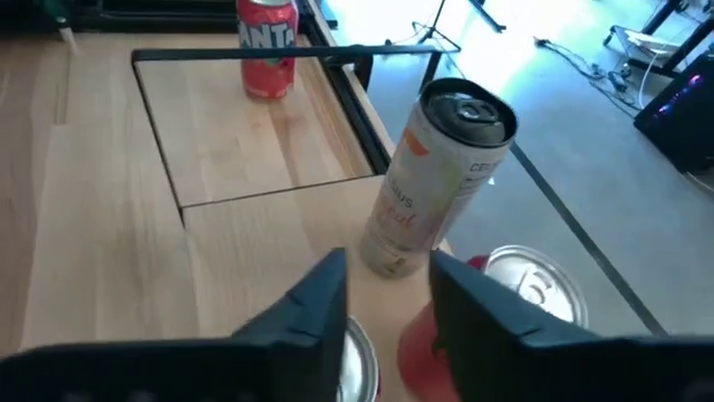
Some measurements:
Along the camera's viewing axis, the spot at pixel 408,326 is 9.9 inches out.
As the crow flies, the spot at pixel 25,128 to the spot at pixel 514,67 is 105.8 inches.
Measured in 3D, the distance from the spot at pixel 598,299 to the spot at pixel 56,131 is 68.4 inches.
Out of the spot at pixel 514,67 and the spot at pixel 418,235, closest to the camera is the spot at pixel 418,235.
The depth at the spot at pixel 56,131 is 14.5 inches.
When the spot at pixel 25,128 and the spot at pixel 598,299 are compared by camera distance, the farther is the spot at pixel 598,299.
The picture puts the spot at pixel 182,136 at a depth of 15.7 inches.
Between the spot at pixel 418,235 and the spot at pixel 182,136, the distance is 11.9 inches.
